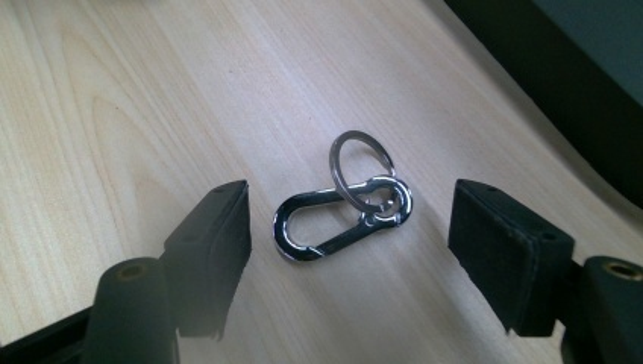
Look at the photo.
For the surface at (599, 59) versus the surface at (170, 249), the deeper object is the surface at (599, 59).
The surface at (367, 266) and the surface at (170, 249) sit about 0.07 meters from each other.
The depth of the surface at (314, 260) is 0.11 meters.
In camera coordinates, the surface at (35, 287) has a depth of 0.12 meters.
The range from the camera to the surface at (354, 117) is 0.13 meters.
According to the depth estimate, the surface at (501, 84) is 0.13 meters from the camera.
